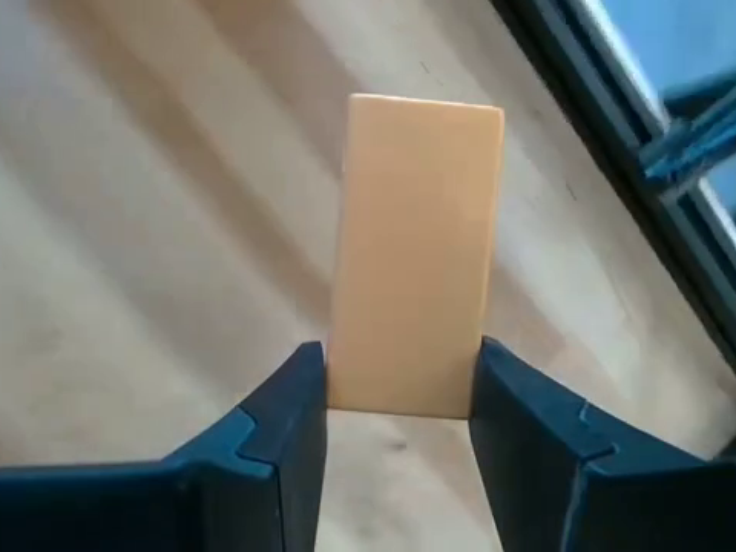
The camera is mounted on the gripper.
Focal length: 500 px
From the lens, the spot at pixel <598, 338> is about 9 in away.
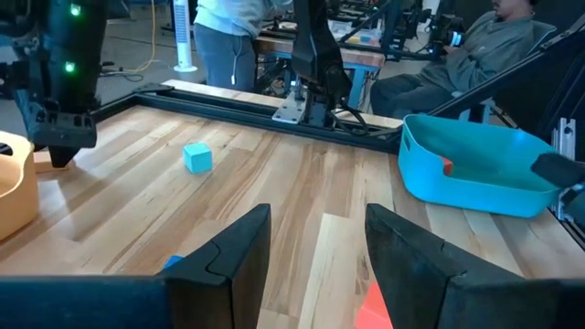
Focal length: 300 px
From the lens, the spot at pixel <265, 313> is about 10 in away.
